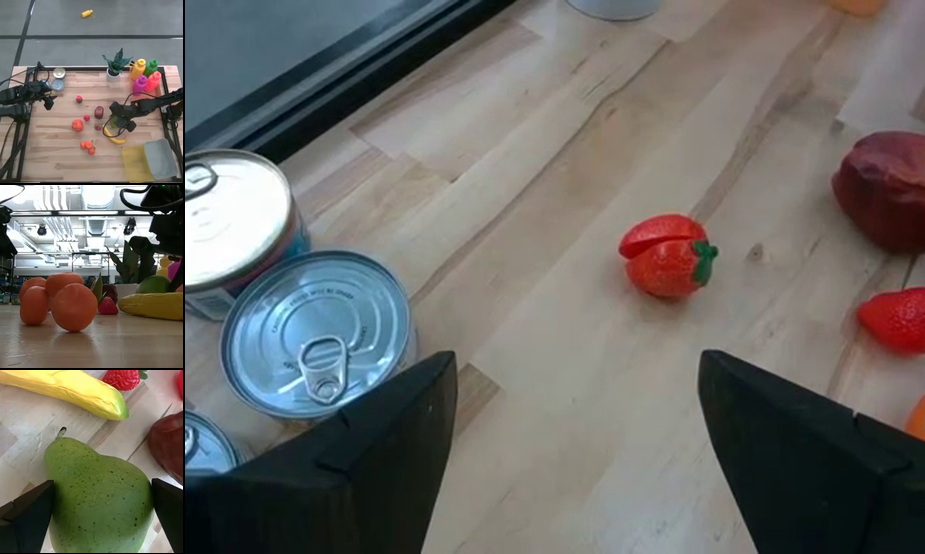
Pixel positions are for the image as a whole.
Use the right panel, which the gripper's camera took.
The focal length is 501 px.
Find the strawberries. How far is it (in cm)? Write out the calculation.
Pixel: (907, 320)
Edge pixels: (904, 289), (917, 354)
Size in the image = √((917 - 904)² + (354 - 289)²) = 66 px
Physical size ≈ 3.5 cm
Depth = focal length · physical size / size in the image = 501 · 3.5 / 66 = 26.6 cm
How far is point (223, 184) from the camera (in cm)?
26.0
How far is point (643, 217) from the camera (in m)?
0.316
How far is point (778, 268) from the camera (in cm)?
30.2
